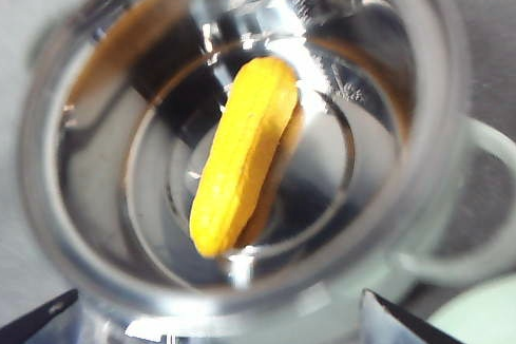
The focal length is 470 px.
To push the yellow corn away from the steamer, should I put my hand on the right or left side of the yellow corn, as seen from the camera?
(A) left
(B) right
(A)
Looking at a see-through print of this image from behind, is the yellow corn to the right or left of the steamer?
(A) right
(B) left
(B)
